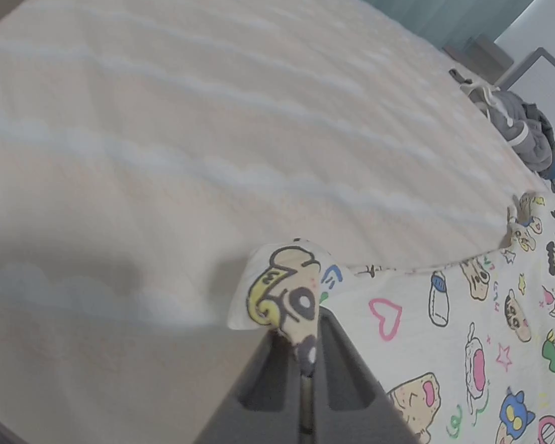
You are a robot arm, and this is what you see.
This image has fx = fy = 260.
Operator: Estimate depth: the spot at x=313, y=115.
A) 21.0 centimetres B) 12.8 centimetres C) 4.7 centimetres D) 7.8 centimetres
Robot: A
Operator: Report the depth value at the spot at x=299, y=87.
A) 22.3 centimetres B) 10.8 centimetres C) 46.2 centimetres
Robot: A
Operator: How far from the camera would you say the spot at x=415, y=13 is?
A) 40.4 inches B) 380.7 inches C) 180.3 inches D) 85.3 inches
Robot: A
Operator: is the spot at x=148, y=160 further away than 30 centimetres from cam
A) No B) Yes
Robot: A
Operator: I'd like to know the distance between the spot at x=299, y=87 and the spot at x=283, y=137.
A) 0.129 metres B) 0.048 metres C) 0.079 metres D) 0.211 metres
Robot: C
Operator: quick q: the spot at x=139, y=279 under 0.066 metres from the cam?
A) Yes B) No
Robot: B
